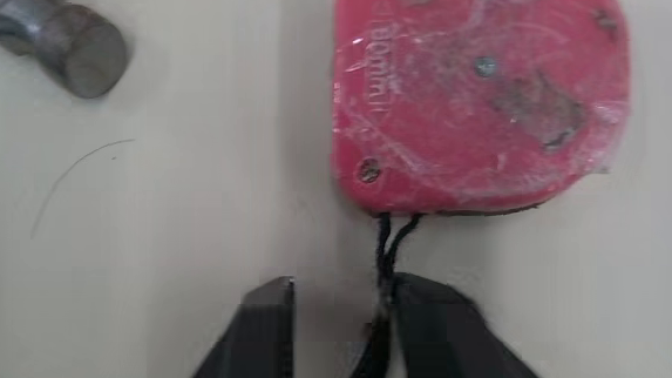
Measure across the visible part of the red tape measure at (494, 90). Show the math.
Real size: about 5.6 cm
Opposite edges: (333, 90), (630, 90)
Size in the image = 630 - 333 = 297 px
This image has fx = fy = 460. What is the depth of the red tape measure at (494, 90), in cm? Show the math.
Depth = focal length * real size / size in the image = 460 * 5.6 / 297 = 8.7 cm
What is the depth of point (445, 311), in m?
0.077
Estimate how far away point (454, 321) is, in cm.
7.5
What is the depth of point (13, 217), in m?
0.119
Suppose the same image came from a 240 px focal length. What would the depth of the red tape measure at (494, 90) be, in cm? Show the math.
Depth = focal length * real size / size in the image = 240 * 5.6 / 297 = 4.5 cm
